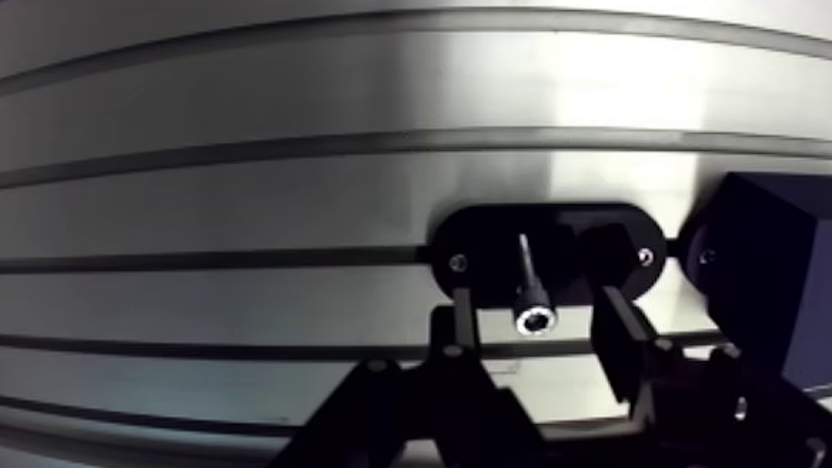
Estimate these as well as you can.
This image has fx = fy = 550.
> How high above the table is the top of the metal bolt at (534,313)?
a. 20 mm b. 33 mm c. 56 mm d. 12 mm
c.
